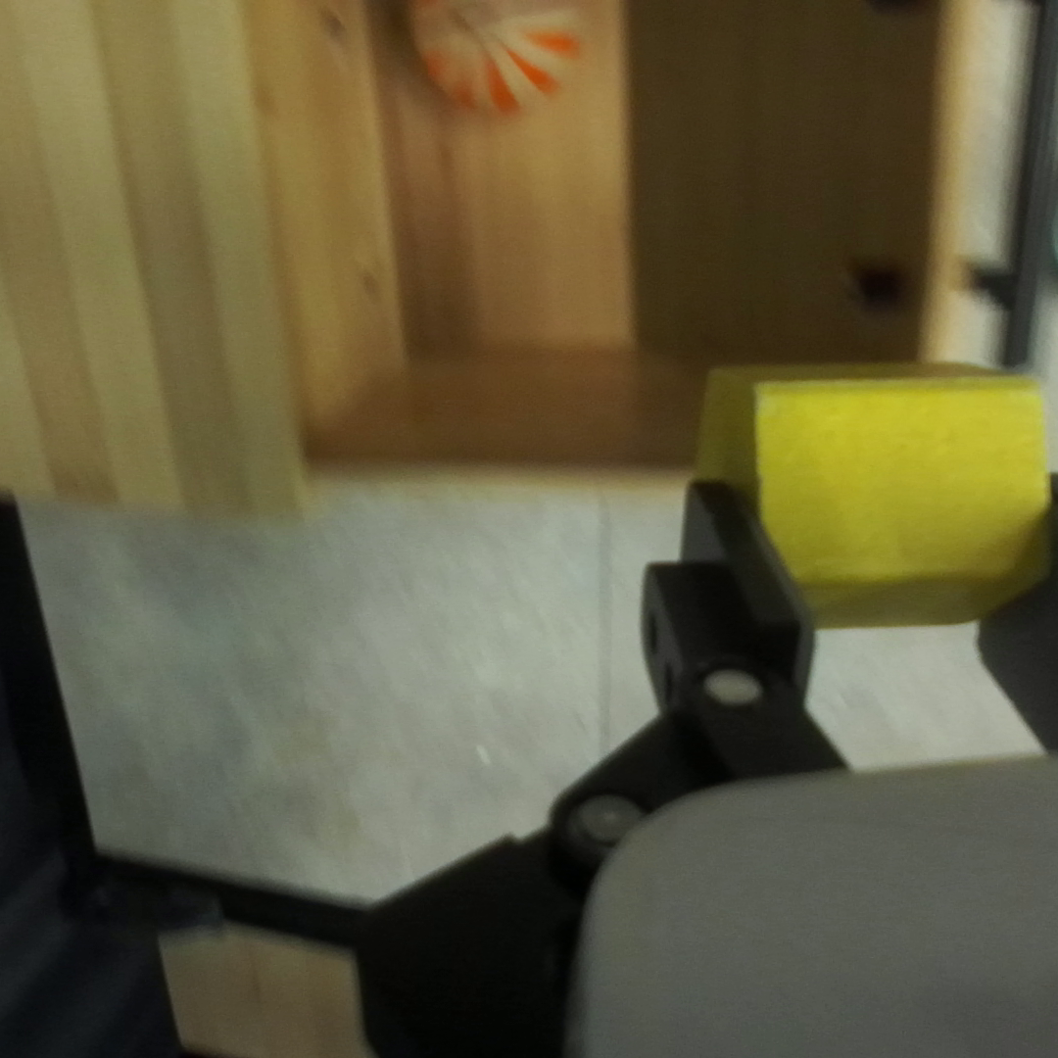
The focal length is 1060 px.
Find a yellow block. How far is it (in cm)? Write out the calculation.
Pixel: (879, 454)
Edges: (749, 497), (1048, 493)
Size in the image = √((1048 − 749)² + (497 − 493)²) = 299 px
Actual size ≈ 4.1 cm
Distance from the camera = focal length × actual size ÷ size in the image = 1060 × 4.1 ÷ 299 = 14.5 cm
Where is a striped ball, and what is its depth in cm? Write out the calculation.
Pixel: (501, 45)
Edges: (422, 56), (578, 56)
Size in the image = 578 − 422 = 156 px
Actual size ≈ 5.1 cm
Distance from the camera = focal length × actual size ÷ size in the image = 1060 × 5.1 ÷ 156 = 34.7 cm
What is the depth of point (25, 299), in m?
0.29
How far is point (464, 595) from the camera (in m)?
0.48
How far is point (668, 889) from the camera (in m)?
0.08
